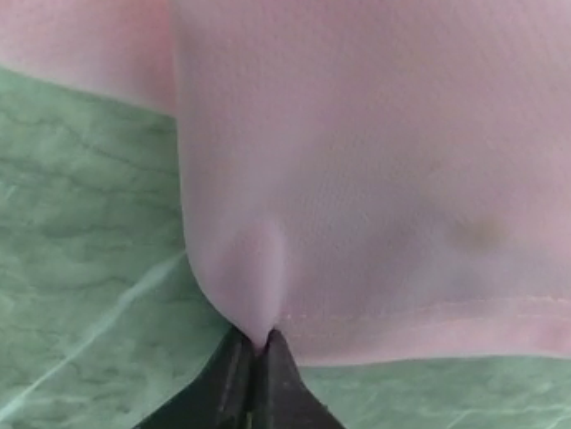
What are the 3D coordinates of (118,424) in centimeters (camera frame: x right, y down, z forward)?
(-4.3, 5.4, 16.1)

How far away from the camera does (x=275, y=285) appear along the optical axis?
0.140 metres

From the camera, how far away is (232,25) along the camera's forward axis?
106mm

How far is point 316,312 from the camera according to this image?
0.148 metres

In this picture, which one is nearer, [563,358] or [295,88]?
[295,88]

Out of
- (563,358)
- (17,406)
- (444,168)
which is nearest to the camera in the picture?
(444,168)

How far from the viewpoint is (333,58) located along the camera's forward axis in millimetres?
113

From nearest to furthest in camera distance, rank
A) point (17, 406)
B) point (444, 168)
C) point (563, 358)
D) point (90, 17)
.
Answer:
point (90, 17) → point (444, 168) → point (17, 406) → point (563, 358)

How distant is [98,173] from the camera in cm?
12.0

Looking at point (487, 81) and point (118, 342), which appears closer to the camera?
point (487, 81)

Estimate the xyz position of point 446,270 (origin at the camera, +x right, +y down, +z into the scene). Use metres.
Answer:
(0.036, 0.013, 0.146)

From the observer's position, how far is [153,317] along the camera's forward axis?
0.467 ft

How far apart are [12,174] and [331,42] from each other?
0.201 feet

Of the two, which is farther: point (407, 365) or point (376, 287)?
point (407, 365)

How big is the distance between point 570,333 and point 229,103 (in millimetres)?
109

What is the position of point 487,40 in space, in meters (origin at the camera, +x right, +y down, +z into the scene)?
(0.035, -0.030, 0.115)

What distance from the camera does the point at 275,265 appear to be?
13.7cm

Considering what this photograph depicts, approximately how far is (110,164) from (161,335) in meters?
0.045

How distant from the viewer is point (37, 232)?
0.125 metres

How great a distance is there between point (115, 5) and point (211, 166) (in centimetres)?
3.2

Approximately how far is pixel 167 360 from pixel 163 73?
0.071 metres

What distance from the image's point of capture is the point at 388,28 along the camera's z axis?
0.111 metres
